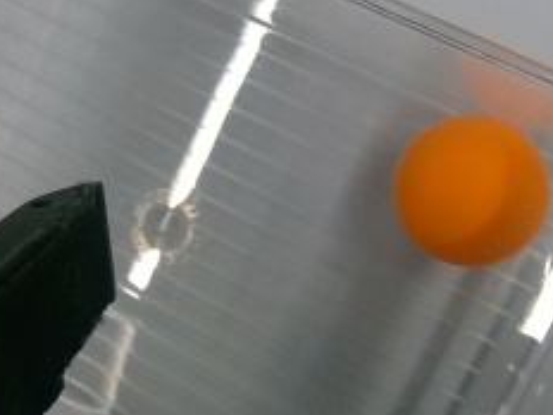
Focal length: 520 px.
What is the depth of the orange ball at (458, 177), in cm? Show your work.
Actual span ≈ 3.8 cm
Edges: (418, 137), (526, 245)
Span in the image = √((526 − 418)² + (245 − 137)²) = 153 px
Depth = focal length × actual span ÷ span in the image = 520 × 3.8 ÷ 153 = 12.9 cm
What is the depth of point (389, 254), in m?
0.171
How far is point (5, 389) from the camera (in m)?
0.061
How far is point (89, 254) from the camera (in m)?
0.079
